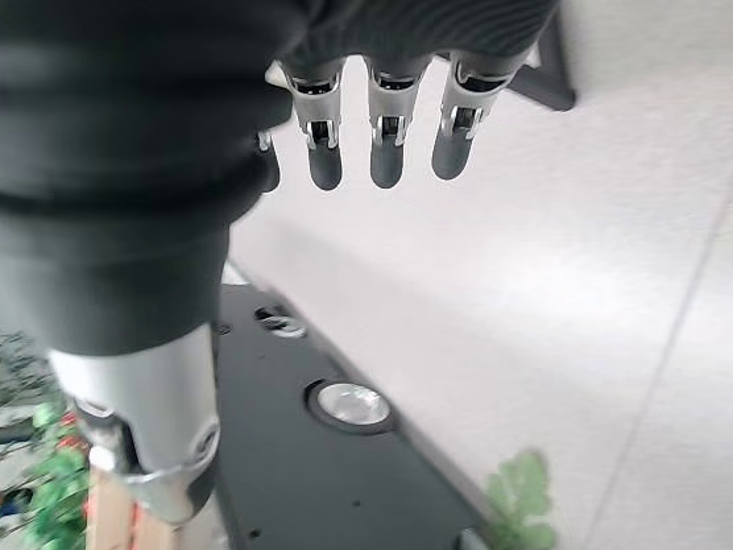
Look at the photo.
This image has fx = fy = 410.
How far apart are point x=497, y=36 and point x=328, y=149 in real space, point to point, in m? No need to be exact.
0.09
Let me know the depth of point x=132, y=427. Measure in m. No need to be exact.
0.06
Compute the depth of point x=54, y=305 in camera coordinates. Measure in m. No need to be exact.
0.05
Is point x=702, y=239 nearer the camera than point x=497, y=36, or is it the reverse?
point x=497, y=36
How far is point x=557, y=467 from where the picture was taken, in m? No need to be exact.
0.58
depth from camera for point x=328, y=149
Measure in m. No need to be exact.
0.18
